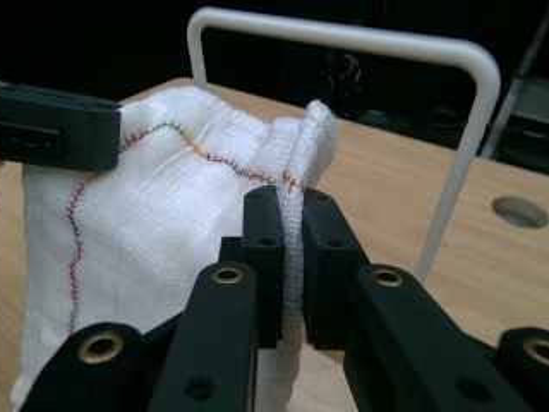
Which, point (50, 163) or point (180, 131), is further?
point (180, 131)

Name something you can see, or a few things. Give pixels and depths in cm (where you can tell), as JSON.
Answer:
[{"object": "hoop", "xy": [373, 43]}, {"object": "cloth", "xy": [150, 213], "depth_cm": 13.4}]

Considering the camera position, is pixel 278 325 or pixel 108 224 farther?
pixel 108 224

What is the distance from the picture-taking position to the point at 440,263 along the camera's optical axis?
31.8cm

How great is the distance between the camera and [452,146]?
1738mm

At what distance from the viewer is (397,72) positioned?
1.789 meters

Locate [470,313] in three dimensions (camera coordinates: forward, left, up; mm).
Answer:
(279, -143, -78)

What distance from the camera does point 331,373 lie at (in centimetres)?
24.0

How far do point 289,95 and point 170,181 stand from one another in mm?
1543

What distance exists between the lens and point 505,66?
5.504 feet

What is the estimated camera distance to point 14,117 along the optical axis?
12.2 centimetres

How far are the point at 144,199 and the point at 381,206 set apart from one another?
287mm

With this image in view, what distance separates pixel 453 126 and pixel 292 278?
6.617 feet

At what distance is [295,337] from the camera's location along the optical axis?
9.6 cm

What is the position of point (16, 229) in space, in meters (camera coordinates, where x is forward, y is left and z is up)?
(0.342, 0.247, -0.022)

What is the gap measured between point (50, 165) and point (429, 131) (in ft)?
6.405

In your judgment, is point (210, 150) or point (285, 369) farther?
point (210, 150)

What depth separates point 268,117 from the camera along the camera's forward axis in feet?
1.767
